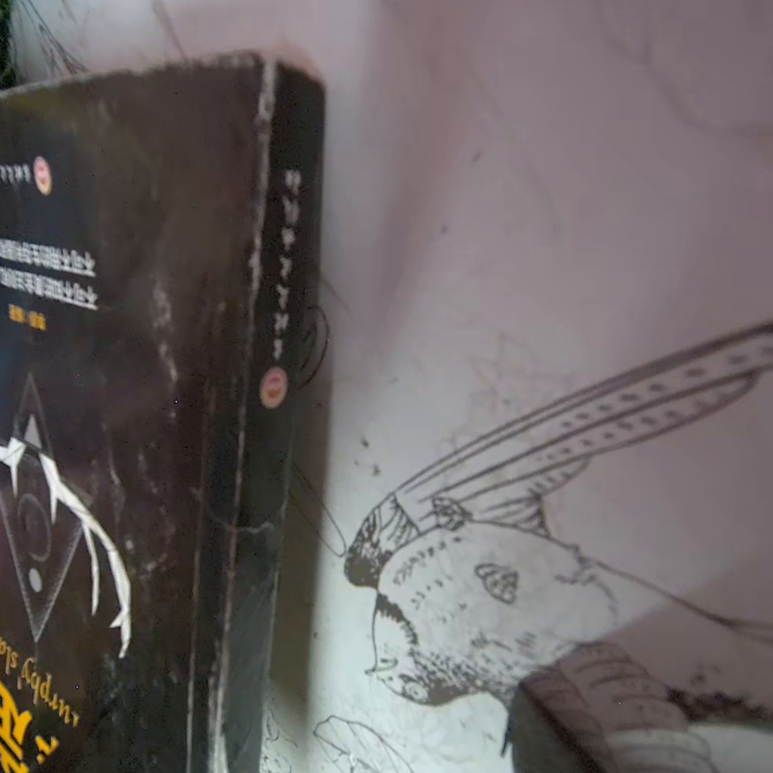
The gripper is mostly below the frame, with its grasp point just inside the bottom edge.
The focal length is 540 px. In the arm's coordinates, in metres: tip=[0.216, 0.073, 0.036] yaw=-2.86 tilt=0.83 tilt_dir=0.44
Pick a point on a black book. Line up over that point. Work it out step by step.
Black book: pixel (113, 204)
Spot straight below the gripper: (411, 634)
Error right in the picture ≈ -0.057 m
Error up in the picture ≈ 0.073 m
Picture right, in the arm's axes = (cos(yaw), sin(yaw)) = (cos(-2.86), sin(-2.86)) = (-0.961, -0.278)
Picture up, in the arm's axes = (-sin(yaw), cos(yaw)) = (0.278, -0.961)
Move = error right * picture right + error up * picture up = -0.057 * (-0.961, -0.278) + 0.073 * (0.278, -0.961) = (0.075, -0.054) m
Goal = tip + move = (0.216, 0.073) + (0.075, -0.054) = (0.291, 0.019) m
Length of the move = sqrt(0.075^2 + (-0.054)^2) = 0.092 m
Lined up to begin with (within 0.02 m)? 0.092 >= 0.02, so no
